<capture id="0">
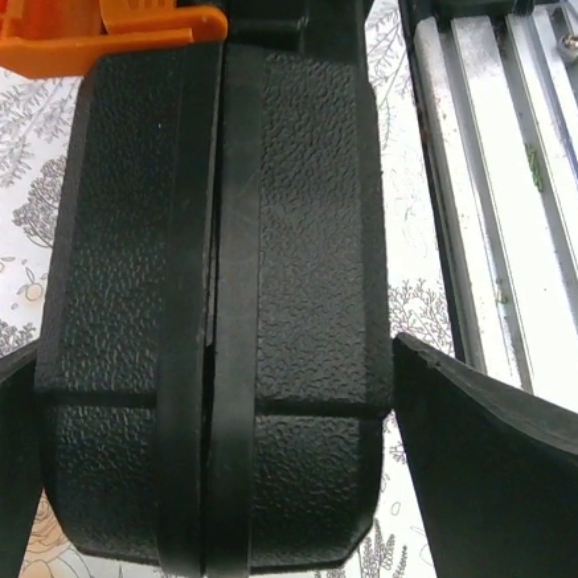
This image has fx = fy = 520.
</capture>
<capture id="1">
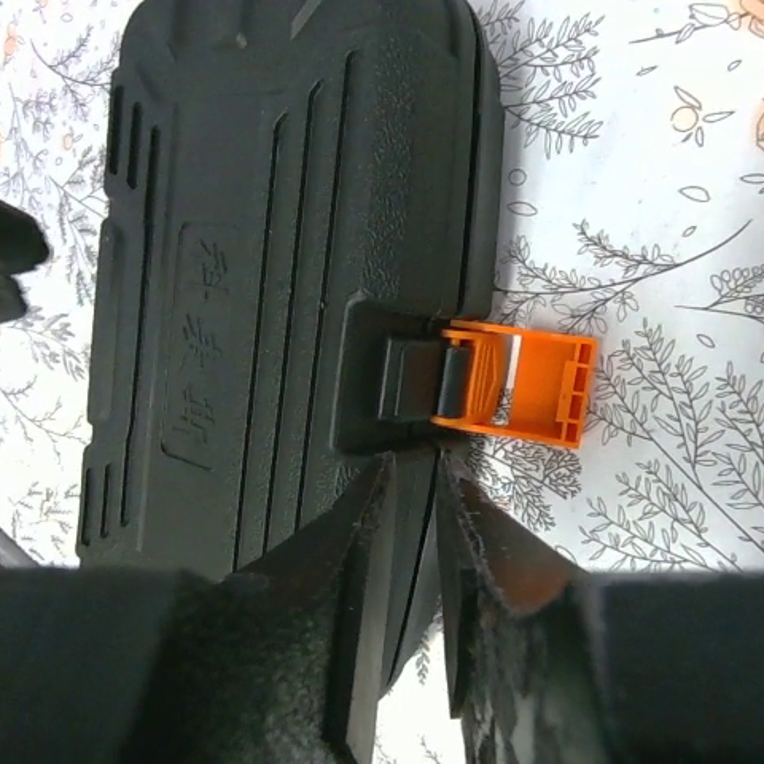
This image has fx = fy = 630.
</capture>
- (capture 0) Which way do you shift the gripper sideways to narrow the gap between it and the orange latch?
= left
